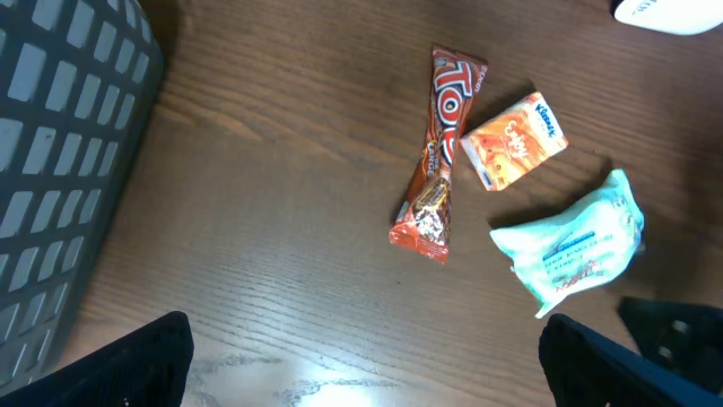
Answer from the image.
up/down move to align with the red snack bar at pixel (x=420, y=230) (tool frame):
down: 0.079 m
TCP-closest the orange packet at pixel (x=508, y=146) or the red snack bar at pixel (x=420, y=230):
red snack bar
